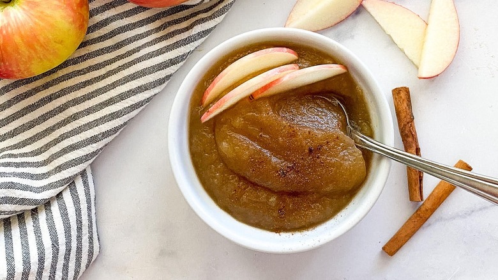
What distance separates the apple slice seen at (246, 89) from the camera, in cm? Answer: 49.2 cm
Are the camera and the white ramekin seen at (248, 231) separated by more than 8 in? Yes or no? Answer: yes
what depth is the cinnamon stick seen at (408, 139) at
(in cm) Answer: 54.6 cm
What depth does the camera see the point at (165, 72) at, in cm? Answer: 54.9 cm
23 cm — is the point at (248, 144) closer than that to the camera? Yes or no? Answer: no
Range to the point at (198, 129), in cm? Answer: 51.4 cm
